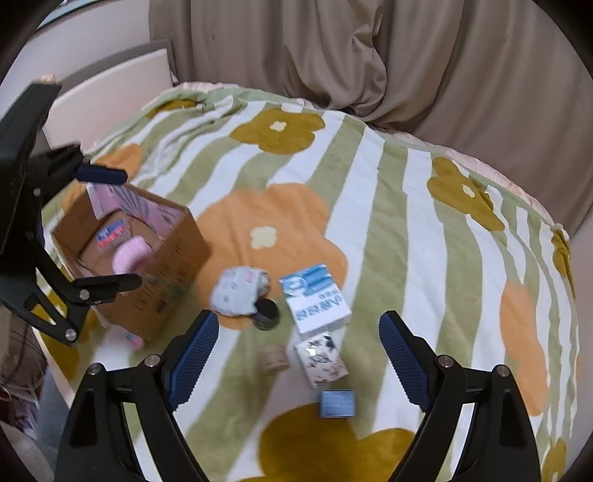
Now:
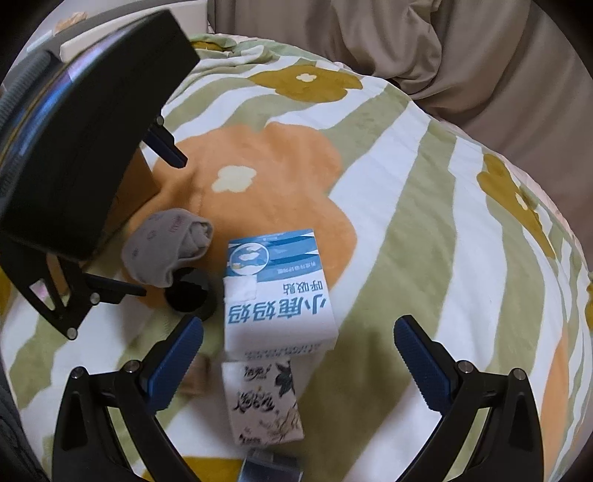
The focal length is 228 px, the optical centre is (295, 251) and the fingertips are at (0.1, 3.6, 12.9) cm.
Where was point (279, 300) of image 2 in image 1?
[319, 303]
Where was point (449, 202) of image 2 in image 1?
[403, 217]
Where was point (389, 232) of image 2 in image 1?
[366, 252]
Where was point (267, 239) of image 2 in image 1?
[301, 273]
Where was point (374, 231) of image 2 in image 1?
[357, 253]
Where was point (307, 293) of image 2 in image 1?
[331, 296]
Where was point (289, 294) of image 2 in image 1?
[323, 299]
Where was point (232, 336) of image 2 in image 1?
[301, 327]
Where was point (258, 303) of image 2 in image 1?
[308, 307]
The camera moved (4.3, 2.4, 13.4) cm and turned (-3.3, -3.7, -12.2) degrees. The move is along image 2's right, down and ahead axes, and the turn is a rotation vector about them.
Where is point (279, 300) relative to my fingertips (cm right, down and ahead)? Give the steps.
Match in image 1: (319, 303)
Lens distortion: small
Without the rotation = (319, 303) rotated by (3.3, 3.7, 12.2) degrees = (323, 295)
Parallax in x = 323 - 279 = 44 px
Pixels from centre = 323 - 295 = 28 px
Depth = (focal length * move right - pixels from centre * move ahead) / parallax = (228 * 4.3 - 28 * 13.4) / 44 = (980.4 - 375.2) / 44 = 605.2 / 44 = 13.8 cm
Right of the camera = (x - centre x) * depth / focal length = (279 - 295) * 13.8 / 228 = -1.0 cm
Down from the camera = (y - centre y) * depth / focal length = (300 - 251) * 13.8 / 228 = 3.0 cm
From the fingertips = (right, down, depth) - fingertips = (-1.0, 3.0, 13.8) - (0.1, 3.6, 12.9) = (-1.1, -0.6, 0.9) cm
Between the fingers? maybe
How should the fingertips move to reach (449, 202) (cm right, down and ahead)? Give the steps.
Match in image 1: (403, 217)
Lens distortion: too large to triangulate
Estimated depth ≈ 23.5 cm
Right of the camera ≈ 19.3 cm
Down from the camera ≈ -6.1 cm
From the fingertips = (right, down, depth) - fingertips = (19.3, -6.1, 23.5) - (0.1, 3.6, 12.9) = (19.2, -9.7, 10.6) cm
Between the fingers? no
